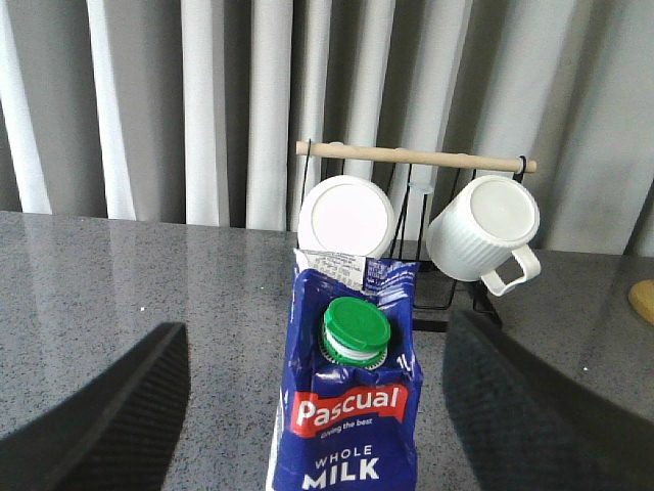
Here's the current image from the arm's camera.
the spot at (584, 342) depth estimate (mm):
554
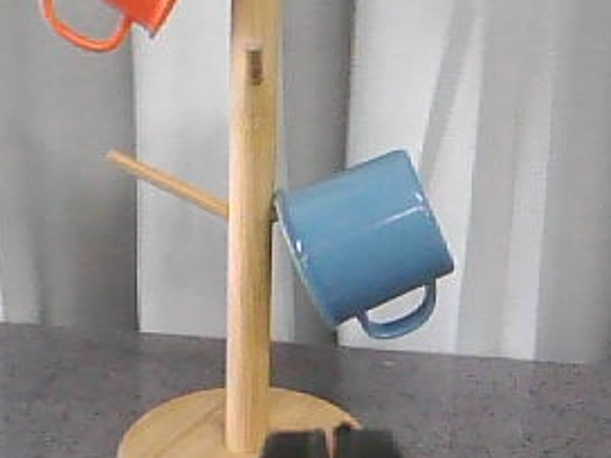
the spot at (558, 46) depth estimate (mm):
623
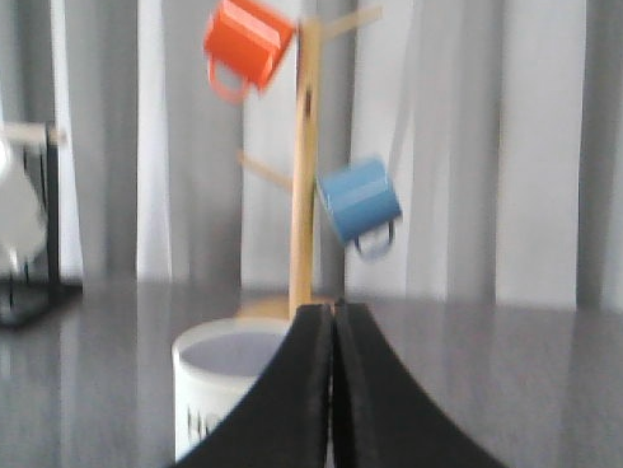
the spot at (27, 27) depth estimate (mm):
808
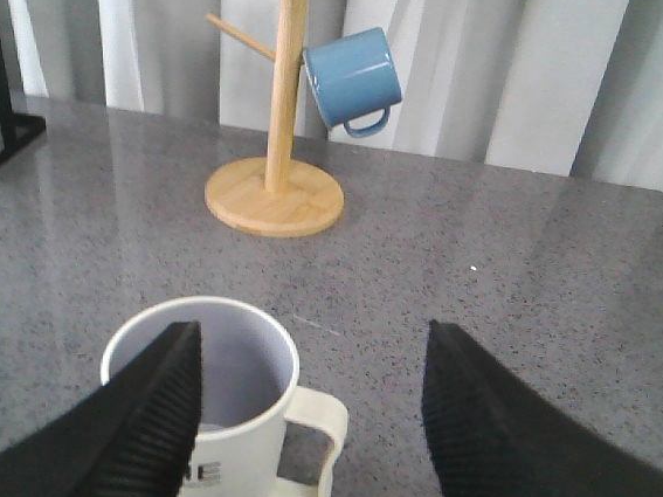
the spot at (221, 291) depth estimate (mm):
427
